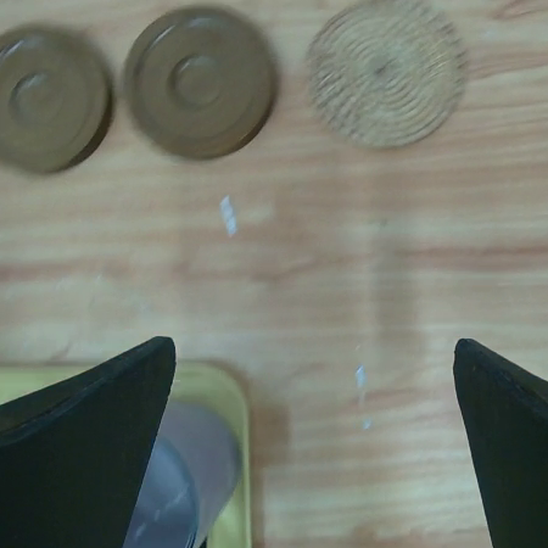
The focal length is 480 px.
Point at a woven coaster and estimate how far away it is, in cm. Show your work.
Position in the image: (389, 57)
Endpoints: (309, 74), (464, 74)
Size in the image = 464 - 309 = 155 px
True size ~ 10.7 cm
Distance from the camera = focal length * true size / size in the image = 480 * 10.7 / 155 = 33.1 cm
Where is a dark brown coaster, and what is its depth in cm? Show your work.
Position in the image: (199, 66)
Endpoints: (124, 82), (277, 82)
Size in the image = 277 - 124 = 153 px
True size ~ 10.9 cm
Distance from the camera = focal length * true size / size in the image = 480 * 10.9 / 153 = 34.2 cm
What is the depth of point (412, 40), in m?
0.327
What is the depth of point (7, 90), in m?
0.342
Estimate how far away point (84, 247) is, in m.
0.339
